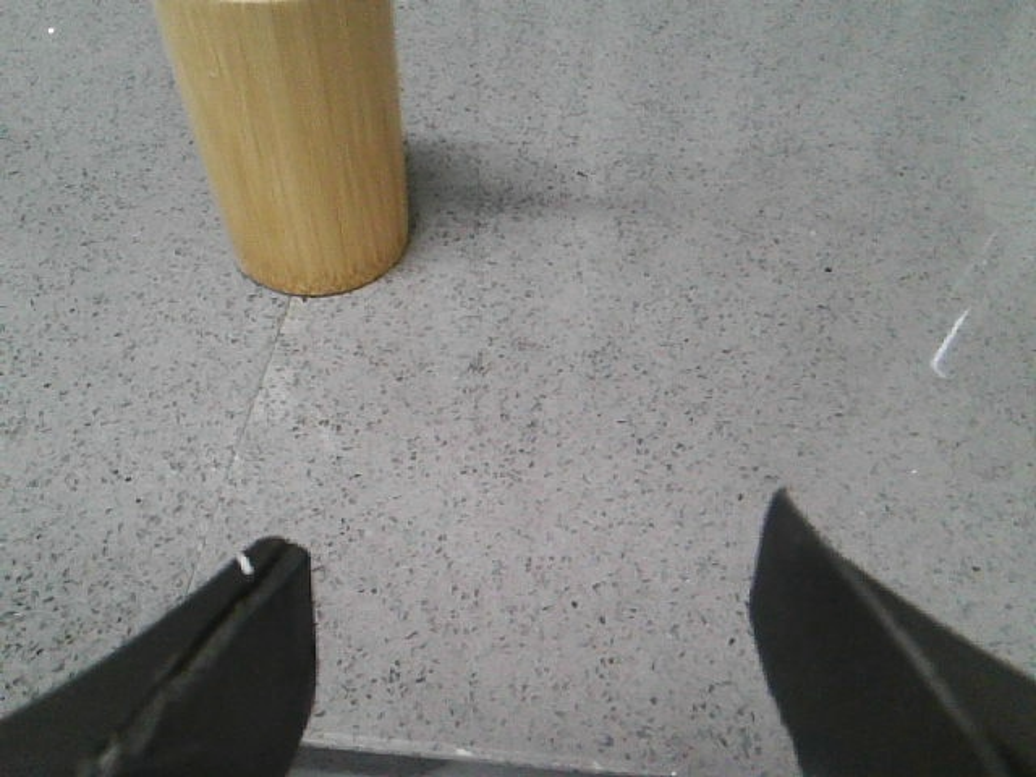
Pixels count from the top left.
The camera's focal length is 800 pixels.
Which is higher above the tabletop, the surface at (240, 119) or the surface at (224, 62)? surface at (224, 62)
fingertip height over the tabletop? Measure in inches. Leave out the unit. 5.6
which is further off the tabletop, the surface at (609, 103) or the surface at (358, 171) surface at (358, 171)
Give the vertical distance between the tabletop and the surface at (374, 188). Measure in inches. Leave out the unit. 1.9
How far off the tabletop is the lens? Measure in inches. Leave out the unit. 10.0
